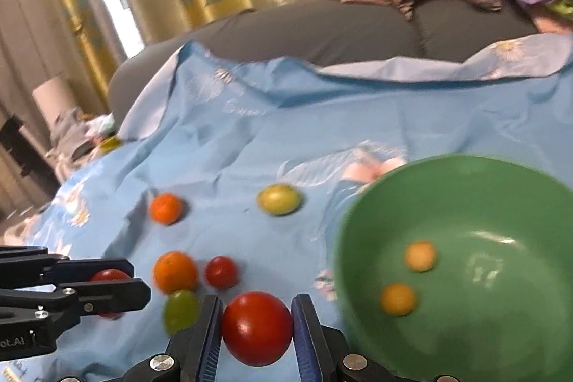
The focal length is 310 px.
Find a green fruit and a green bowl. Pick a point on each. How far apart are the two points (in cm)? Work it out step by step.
Green fruit: pixel (279, 198), depth ≈ 33.8 cm
Green bowl: pixel (520, 310), depth ≈ 17.1 cm
Difference across the image ≈ 20.1 cm
Depth difference = 33.8 − 17.1 = 16.7 cm
Total distance = √(difference across the image² + depth difference²) = √(20.1² + 16.7²) = 26.1 cm
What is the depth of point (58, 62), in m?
1.079
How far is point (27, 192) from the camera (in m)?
1.670
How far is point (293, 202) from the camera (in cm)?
33.8
